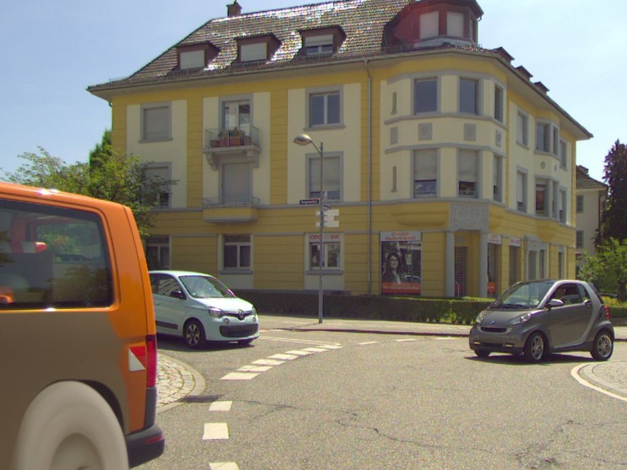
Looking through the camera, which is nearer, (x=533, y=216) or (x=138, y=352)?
(x=138, y=352)

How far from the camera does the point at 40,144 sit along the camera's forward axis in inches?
1102

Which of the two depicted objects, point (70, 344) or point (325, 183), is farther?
point (325, 183)

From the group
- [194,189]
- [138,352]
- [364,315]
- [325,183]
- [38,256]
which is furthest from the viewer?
[194,189]

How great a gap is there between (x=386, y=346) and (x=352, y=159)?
16565mm

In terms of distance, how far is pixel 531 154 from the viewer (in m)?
34.2

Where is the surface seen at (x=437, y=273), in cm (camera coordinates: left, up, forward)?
(-546, -163, 2664)

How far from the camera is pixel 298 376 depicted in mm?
8903

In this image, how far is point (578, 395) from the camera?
288 inches

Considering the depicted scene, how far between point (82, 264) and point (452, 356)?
8681mm

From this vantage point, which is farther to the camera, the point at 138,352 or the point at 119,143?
the point at 119,143

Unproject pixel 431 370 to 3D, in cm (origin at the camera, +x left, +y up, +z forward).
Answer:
(-188, -206, 948)

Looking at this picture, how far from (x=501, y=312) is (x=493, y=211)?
17.0 meters

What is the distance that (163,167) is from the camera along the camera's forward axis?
31.8 meters

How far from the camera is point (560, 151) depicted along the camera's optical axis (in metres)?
39.9

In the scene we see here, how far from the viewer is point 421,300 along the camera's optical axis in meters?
21.0

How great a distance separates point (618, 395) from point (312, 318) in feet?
42.1

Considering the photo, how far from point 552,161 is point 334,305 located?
19.9 metres

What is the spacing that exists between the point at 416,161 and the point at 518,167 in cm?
865

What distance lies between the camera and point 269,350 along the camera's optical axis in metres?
11.7

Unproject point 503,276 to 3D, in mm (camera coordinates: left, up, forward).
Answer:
(-9553, -1992, 30217)

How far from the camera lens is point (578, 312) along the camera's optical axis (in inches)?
461

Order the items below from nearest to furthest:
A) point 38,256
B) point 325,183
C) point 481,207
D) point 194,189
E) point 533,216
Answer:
point 38,256
point 481,207
point 325,183
point 194,189
point 533,216
